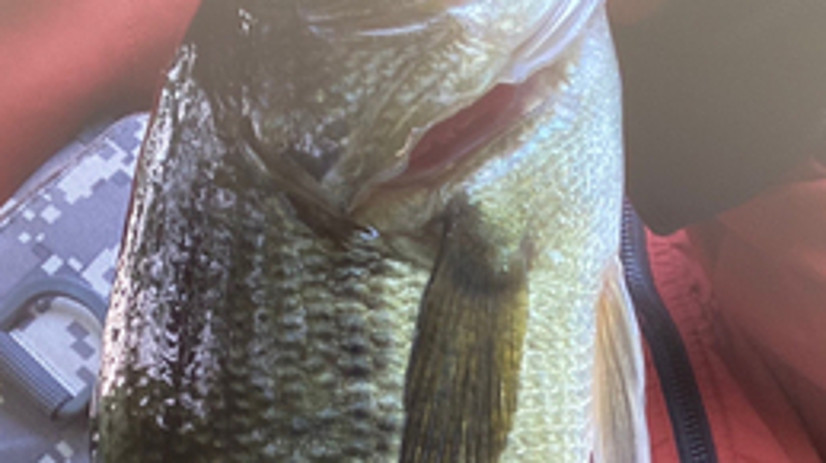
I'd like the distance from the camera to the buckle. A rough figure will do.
370 mm or so.

